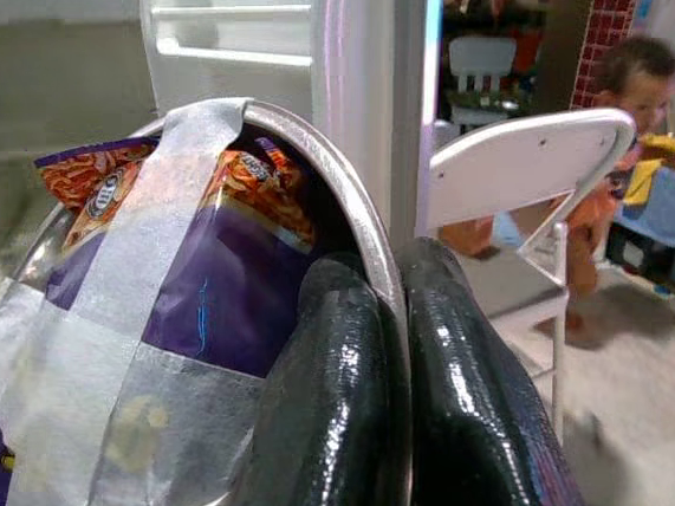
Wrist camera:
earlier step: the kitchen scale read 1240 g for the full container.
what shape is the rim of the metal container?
round and curved
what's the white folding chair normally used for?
it's normally used for sitting on, and it can be folded away.
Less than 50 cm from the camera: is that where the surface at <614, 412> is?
no
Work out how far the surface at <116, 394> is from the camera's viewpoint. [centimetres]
10.0
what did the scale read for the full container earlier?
the scale read 1240 g.
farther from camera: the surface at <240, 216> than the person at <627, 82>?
no
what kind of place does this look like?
it looks like a room inside a home, with a folding chair and a child in the background.
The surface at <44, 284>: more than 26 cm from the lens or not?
no
